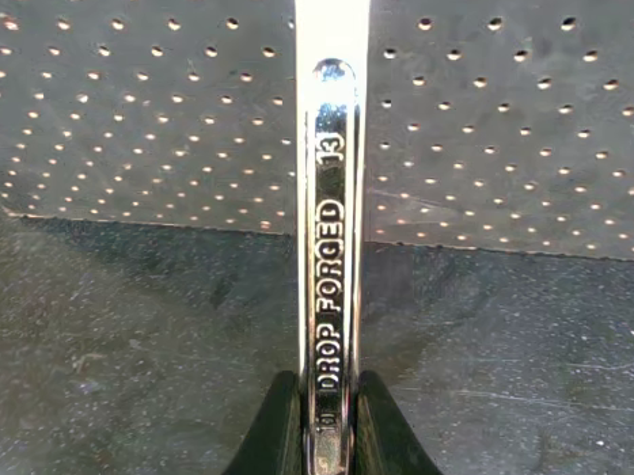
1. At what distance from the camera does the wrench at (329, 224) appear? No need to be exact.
8 centimetres
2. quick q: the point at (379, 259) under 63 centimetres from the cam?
yes
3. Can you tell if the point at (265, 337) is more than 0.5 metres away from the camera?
no
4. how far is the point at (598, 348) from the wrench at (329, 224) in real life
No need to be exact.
25 centimetres
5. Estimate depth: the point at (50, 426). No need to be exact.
27 centimetres
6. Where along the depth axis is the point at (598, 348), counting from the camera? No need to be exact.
25 centimetres
